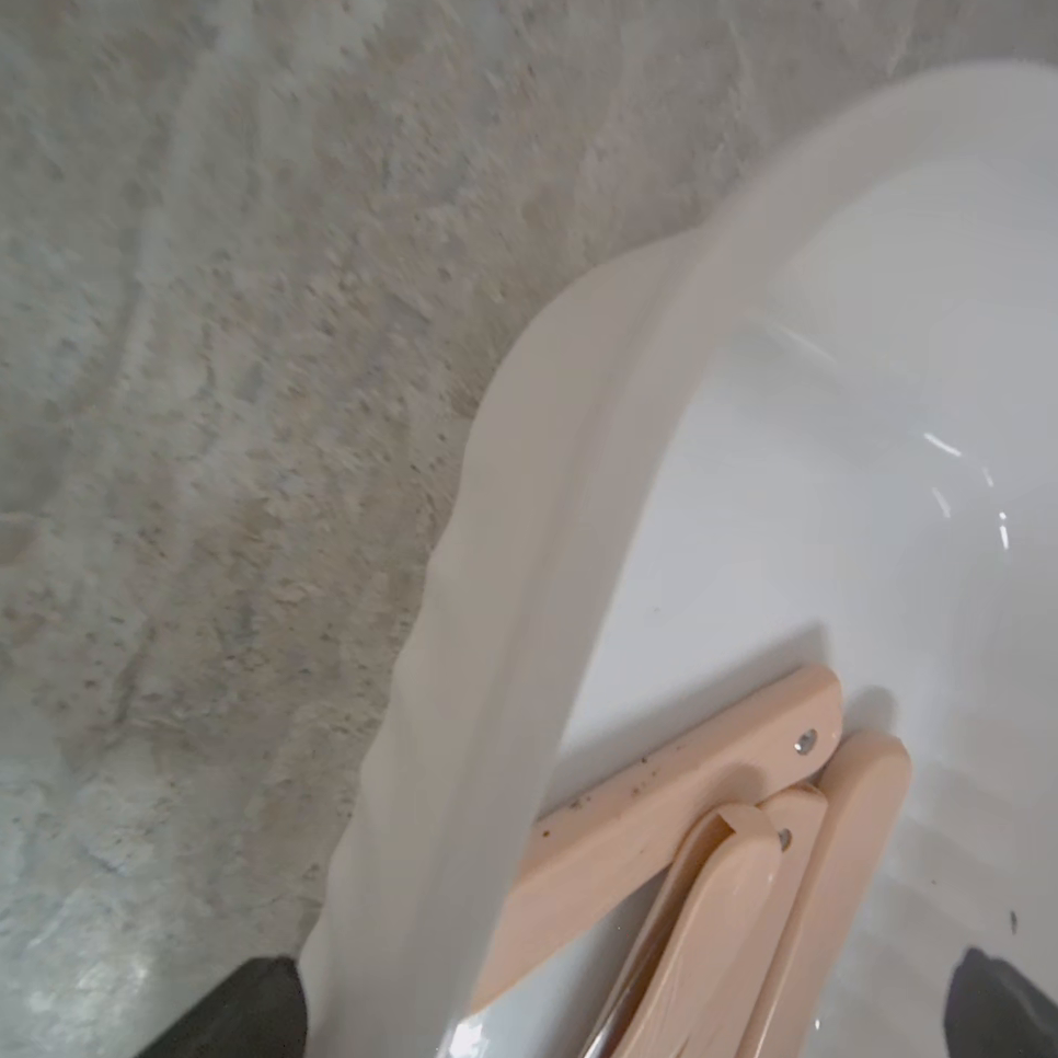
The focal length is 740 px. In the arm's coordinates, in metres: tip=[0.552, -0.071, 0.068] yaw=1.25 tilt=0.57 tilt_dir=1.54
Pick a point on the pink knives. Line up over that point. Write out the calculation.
Pink knives: at (702, 970)
Spot straight below the gripper: (502, 794)
Offset right in the image ≈ 0.040 m
Offset up in the image ≈ -0.050 m
Image right, in the arm's axes = (cos(yaw), sin(yaw)) = (cos(1.25), sin(1.25)) = (0.315, 0.949)
Image up, in the arm's axes = (-sin(yaw), cos(yaw)) = (-0.949, 0.315)
Move = offset right × image right + offset up × image up = 0.040 × (0.315, 0.949) + (-0.050) × (-0.949, 0.315) = (0.060, 0.022) m
New position = tip + move = (0.552, -0.071) + (0.060, 0.022) = (0.612, -0.049) m
Length of the move = √(0.060² + 0.022²) = 0.064 m
Lined up before the move (within 0.02 m)? 0.064 ≥ 0.02, so no
